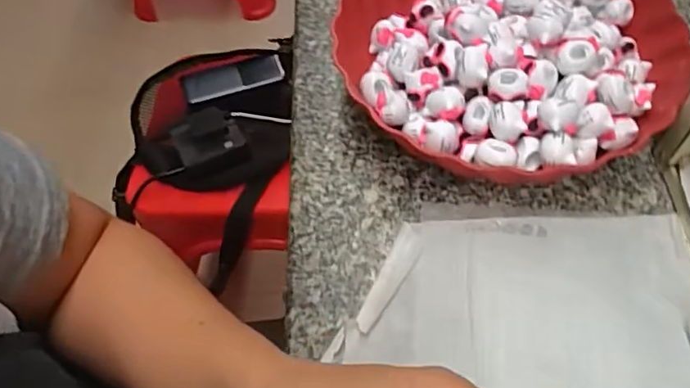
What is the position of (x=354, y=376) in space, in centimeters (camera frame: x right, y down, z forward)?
(0.4, 7.0, 20.3)

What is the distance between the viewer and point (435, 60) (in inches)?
13.49

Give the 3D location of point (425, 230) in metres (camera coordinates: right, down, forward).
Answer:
(0.050, 0.023, 0.325)

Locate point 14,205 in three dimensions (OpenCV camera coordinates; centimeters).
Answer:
(-15.1, 0.5, 26.9)

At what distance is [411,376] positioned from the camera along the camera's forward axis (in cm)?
19.9

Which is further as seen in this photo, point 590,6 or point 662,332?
point 590,6

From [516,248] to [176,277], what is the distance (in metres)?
0.19

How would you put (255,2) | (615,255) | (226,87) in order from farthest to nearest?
(255,2)
(226,87)
(615,255)

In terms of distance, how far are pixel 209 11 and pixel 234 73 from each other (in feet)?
3.74

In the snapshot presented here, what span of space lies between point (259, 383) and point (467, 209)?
17.5 centimetres

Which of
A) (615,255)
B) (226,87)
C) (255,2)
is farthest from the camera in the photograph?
(255,2)

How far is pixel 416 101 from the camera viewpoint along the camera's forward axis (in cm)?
35.1

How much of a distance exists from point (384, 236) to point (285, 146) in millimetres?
403

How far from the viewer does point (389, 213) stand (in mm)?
339

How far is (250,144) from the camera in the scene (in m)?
0.71

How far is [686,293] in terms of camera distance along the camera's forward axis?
11.09 inches

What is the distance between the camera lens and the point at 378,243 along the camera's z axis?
32.7cm

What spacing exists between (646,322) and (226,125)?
1.780 feet

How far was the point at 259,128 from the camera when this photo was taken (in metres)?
0.71

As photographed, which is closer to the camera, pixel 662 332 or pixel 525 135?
pixel 662 332

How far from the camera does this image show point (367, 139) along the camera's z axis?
0.38 metres

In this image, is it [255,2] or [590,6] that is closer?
[590,6]

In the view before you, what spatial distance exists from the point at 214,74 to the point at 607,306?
58.0 cm
